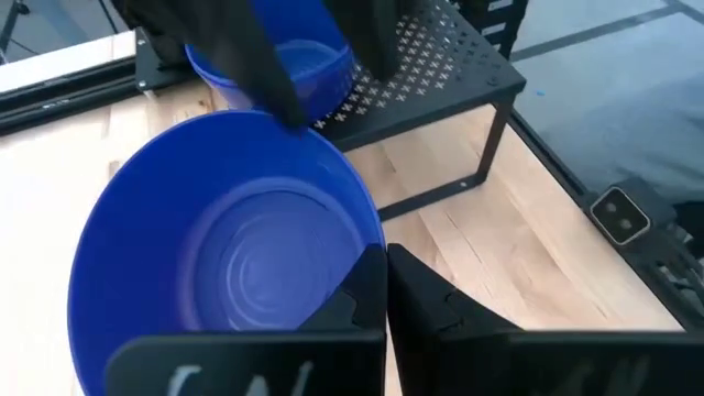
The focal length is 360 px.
Which is further into the scene, the spot at pixel column 41, row 56 or the spot at pixel column 411, row 240?
spot at pixel column 41, row 56

Which is further into the scene, the spot at pixel column 249, row 185 or the spot at pixel column 479, row 354?
spot at pixel column 249, row 185

Which is further into the scene, the spot at pixel column 53, row 199 or the spot at pixel column 68, row 101?
spot at pixel column 68, row 101

please estimate depth for the spot at pixel column 551, row 343
Measure in centimetres.
3.5

